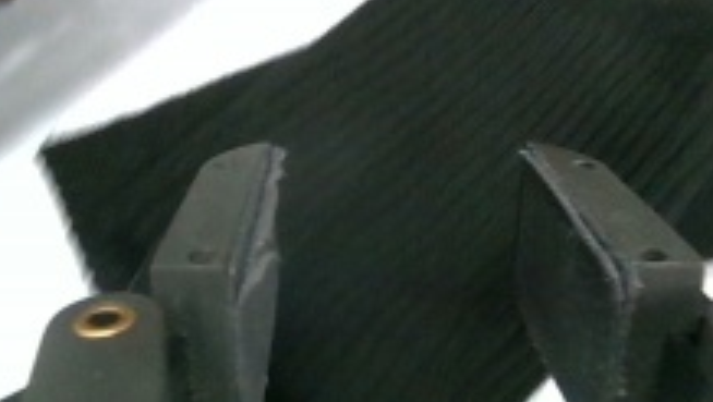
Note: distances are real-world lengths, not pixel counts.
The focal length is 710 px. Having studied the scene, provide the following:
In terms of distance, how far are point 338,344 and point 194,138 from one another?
1.78 inches

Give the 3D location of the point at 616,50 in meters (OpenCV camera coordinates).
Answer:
(0.056, -0.033, 0.154)

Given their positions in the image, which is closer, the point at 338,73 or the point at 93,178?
the point at 93,178

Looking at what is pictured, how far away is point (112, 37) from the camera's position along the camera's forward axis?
0.470 feet

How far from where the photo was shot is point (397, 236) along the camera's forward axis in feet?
0.378

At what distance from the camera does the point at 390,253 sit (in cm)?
11.3

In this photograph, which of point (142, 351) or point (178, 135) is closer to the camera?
point (142, 351)

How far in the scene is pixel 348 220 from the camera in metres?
0.116

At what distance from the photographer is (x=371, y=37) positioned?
0.146 m

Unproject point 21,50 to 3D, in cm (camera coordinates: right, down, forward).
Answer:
(-6.8, -3.0, 13.9)

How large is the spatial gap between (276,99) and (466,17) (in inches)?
1.97

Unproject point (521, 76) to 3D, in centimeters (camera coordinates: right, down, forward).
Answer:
(3.4, -2.6, 14.5)

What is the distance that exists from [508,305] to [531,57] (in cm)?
6.1

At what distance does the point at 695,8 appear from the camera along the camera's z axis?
16.0cm

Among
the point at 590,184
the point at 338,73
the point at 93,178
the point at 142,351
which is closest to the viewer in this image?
the point at 142,351

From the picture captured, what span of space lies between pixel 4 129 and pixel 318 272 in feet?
0.230

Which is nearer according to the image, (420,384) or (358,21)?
(420,384)

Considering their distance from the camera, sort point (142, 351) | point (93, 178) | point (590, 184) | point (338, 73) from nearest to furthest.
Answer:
point (142, 351)
point (590, 184)
point (93, 178)
point (338, 73)

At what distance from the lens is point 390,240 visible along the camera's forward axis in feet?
0.376

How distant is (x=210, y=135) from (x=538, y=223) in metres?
0.059

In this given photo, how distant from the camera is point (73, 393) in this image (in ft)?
0.193

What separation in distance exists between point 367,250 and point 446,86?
4.4cm

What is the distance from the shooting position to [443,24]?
0.152 meters
